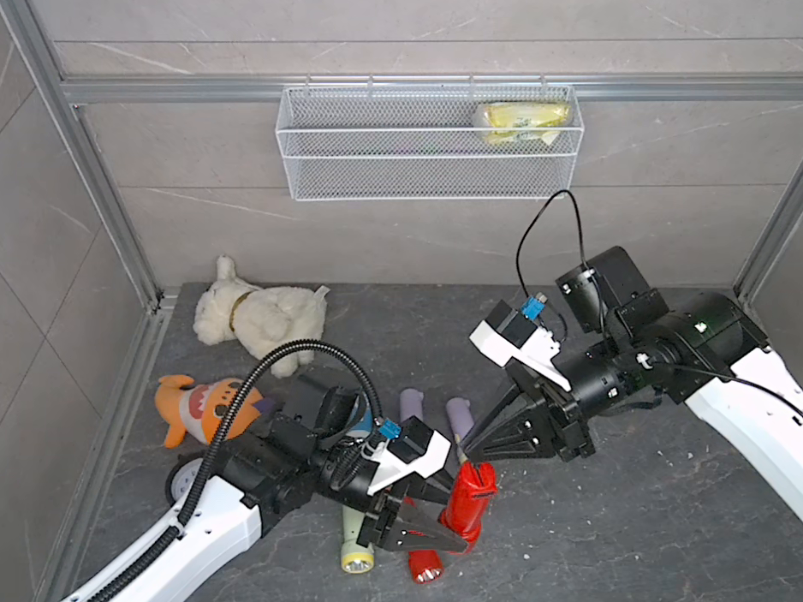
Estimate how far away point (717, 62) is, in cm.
92.3
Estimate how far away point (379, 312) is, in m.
1.210
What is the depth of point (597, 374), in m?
0.551
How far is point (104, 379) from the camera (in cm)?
111.6
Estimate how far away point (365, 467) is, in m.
0.609
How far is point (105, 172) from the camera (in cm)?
105.4
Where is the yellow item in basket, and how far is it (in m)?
(509, 121), 0.864 m
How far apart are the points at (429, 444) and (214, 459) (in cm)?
18.5
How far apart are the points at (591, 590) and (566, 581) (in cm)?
3.6
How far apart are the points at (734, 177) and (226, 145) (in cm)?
86.6
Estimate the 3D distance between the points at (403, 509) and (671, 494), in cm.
55.1
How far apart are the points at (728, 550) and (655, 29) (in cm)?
75.0
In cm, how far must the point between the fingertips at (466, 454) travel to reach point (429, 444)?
3.8
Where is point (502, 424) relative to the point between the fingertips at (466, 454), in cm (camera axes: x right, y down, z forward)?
3.0, -3.0, -2.3
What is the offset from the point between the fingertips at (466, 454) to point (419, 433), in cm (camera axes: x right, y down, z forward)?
-4.2, -2.1, -1.2
